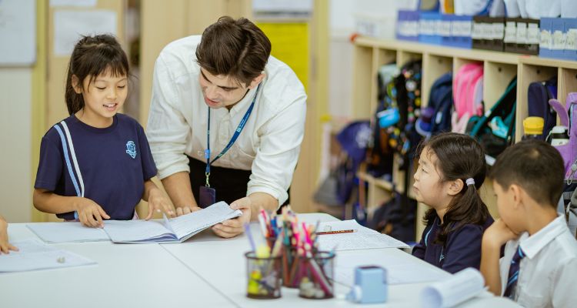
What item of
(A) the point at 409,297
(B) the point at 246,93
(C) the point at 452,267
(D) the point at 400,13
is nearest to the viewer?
(A) the point at 409,297

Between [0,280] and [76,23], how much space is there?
2837mm

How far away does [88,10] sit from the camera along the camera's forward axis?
4445mm

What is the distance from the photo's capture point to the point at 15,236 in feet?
7.42

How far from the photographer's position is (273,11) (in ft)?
16.1

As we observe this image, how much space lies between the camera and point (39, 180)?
237 centimetres

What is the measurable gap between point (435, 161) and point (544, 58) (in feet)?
2.83

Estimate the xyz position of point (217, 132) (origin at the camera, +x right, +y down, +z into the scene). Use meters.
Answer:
(-0.25, -0.08, 2.72)

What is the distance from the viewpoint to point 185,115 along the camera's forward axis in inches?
106

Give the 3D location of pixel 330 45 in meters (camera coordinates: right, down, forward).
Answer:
(0.28, -0.72, 5.10)

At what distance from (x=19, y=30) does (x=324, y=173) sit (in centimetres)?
206

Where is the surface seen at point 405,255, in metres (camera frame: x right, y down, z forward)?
(0.33, 0.28, 2.16)

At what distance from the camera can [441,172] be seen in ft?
7.63

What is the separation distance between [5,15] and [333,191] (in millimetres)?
2226

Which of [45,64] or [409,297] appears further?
[45,64]

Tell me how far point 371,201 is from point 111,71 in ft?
8.07

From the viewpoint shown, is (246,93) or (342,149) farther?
(342,149)

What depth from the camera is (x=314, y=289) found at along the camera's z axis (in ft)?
5.62

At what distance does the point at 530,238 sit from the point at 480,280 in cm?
31

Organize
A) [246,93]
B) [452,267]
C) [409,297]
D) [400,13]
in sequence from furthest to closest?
1. [400,13]
2. [246,93]
3. [452,267]
4. [409,297]

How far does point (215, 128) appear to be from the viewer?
272 centimetres

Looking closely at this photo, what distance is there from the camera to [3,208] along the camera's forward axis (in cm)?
441

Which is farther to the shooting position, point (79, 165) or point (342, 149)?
point (342, 149)
